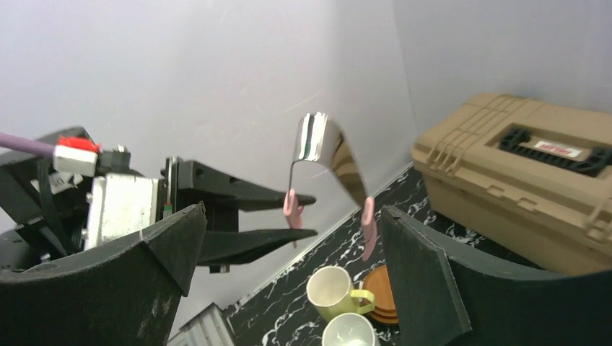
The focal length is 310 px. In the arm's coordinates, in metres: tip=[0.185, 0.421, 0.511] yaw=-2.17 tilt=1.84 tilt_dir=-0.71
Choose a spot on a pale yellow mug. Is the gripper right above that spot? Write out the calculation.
Pale yellow mug: at (334, 297)
Going straight down, the gripper lands: below the picture
Offset right in the picture ≈ -0.085 m
Offset up in the picture ≈ 0.224 m
Picture right, in the arm's axes = (cos(yaw), sin(yaw)) = (cos(-2.17), sin(-2.17)) = (-0.564, -0.826)
Picture up, in the arm's axes = (-sin(yaw), cos(yaw)) = (0.826, -0.564)
Move = offset right × picture right + offset up × picture up = -0.085 × (-0.564, -0.826) + 0.224 × (0.826, -0.564) = (0.233, -0.056) m
Target = tip + move = (0.185, 0.421) + (0.233, -0.056) = (0.418, 0.365) m
Length of the move = √(0.233² + (-0.056)²) = 0.240 m
Lined up (within 0.02 m)? 0.240 ≥ 0.02, so no
